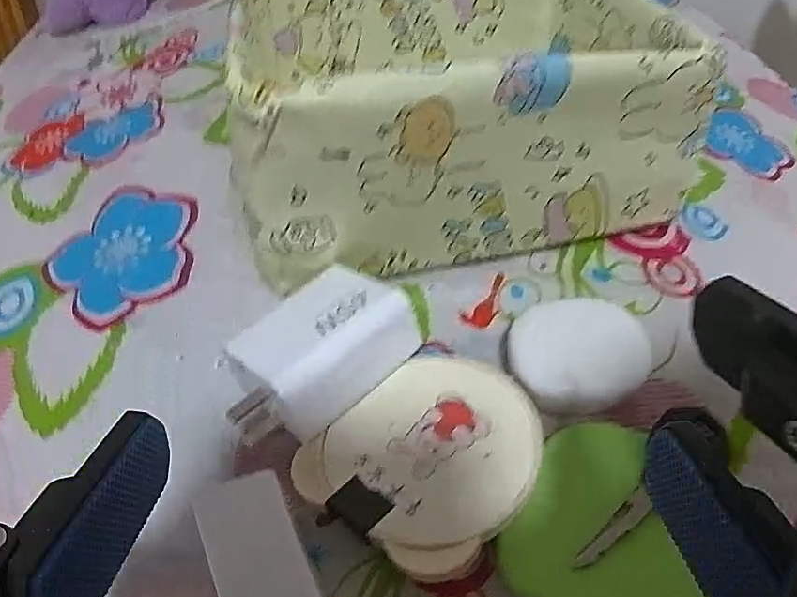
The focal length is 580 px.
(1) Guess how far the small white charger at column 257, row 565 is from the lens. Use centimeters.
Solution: 13.1 centimeters
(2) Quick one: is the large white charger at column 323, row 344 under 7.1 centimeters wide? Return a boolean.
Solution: true
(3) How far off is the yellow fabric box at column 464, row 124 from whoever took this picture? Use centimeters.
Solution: 19.3 centimeters
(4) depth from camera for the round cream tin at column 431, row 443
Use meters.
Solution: 0.181 meters
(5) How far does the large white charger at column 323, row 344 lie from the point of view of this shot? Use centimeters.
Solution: 19.1 centimeters
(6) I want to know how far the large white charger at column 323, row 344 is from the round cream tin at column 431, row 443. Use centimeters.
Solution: 4.9 centimeters
